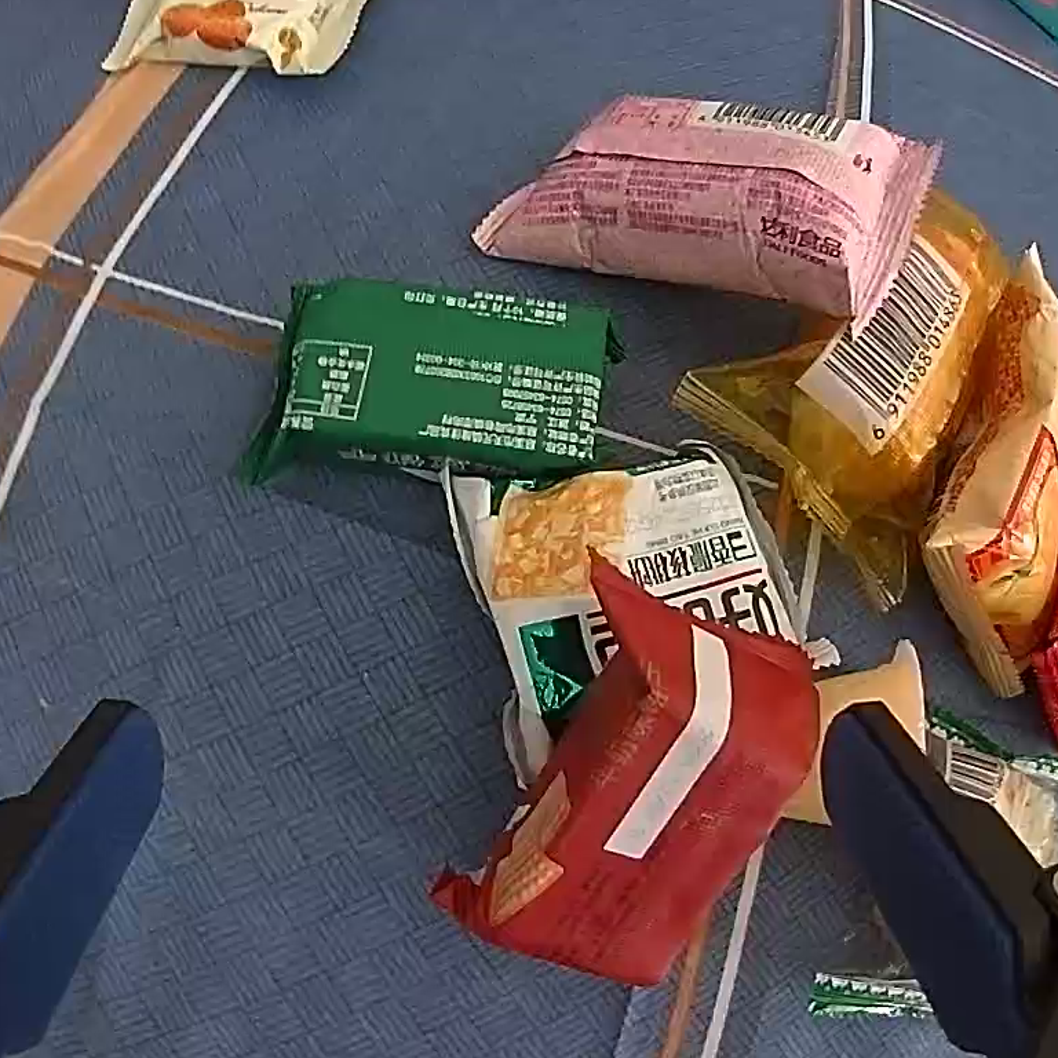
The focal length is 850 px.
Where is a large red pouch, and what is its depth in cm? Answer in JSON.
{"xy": [695, 737], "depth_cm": 13.5}
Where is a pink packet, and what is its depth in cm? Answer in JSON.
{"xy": [779, 203], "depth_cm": 17.0}
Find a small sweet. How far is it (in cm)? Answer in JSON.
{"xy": [204, 4], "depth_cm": 22.9}
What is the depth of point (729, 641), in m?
0.15
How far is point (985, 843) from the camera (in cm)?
7.3
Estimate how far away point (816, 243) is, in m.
0.17
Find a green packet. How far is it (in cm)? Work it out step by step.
Pixel: (389, 371)
Opposite edges: (278, 381), (603, 371)
Apparent span = √((603 − 278)² + (381 − 371)²) = 325 px
Actual span ≈ 7.1 cm
Distance = focal length × actual span ÷ apparent span = 850 × 7.1 ÷ 325 = 18.6 cm
